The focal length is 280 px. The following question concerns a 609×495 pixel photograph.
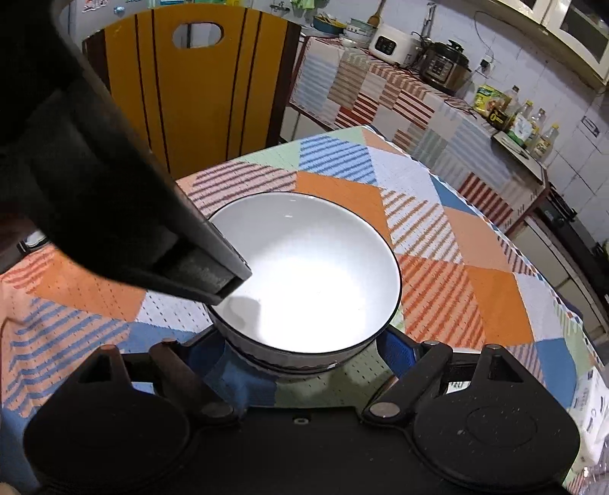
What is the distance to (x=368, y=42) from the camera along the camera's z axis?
1.21 meters

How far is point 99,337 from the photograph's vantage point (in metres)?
0.19

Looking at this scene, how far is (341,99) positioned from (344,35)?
510 mm

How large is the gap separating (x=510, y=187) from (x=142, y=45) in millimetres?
1250

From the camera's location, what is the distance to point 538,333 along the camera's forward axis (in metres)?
0.31

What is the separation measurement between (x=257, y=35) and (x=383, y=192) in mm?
382

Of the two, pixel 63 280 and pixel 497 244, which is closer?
pixel 63 280

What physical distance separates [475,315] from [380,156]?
1.021ft

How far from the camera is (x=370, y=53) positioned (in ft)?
3.83

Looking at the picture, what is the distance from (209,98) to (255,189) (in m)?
0.27

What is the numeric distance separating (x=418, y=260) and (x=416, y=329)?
0.10m

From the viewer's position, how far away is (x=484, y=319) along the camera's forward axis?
0.30 metres

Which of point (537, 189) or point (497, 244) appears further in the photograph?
point (537, 189)

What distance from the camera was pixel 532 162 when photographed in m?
0.89

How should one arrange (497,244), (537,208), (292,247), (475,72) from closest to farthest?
1. (292,247)
2. (497,244)
3. (537,208)
4. (475,72)

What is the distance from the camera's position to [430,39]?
1.06 m

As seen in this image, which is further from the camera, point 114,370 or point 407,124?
point 407,124

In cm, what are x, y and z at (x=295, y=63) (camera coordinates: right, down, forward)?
(-3.3, -112.8, 131.1)

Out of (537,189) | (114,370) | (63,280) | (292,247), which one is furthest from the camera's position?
(537,189)

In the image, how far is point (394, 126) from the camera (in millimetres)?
1154

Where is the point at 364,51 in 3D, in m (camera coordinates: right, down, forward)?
(0.332, -1.126, 1.176)

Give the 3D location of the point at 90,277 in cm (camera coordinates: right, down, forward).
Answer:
(-20.0, 1.2, 21.5)

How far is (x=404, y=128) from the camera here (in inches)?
44.16
